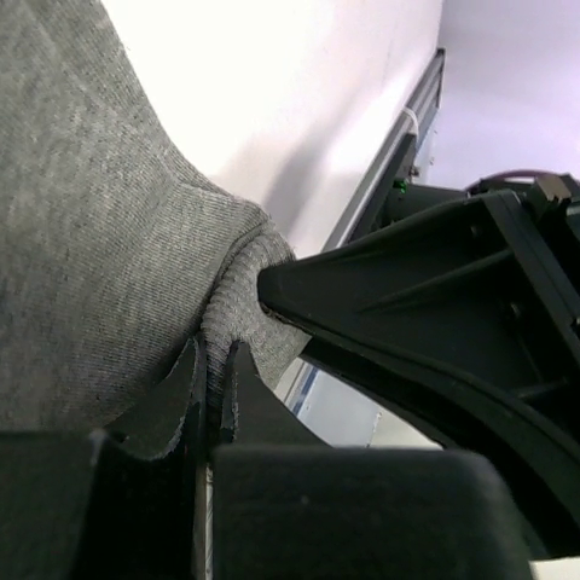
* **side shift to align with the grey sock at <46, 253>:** left: 34 millimeters
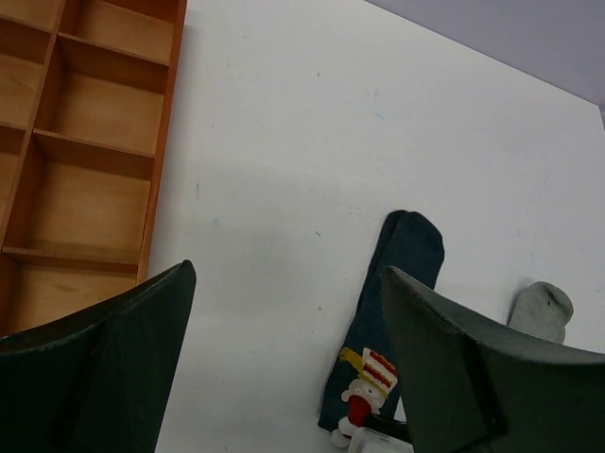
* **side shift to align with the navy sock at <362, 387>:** right: 64 millimeters
